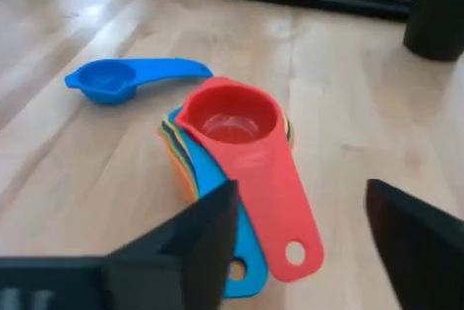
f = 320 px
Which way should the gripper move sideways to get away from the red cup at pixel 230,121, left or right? right
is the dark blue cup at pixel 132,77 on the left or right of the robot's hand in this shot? left
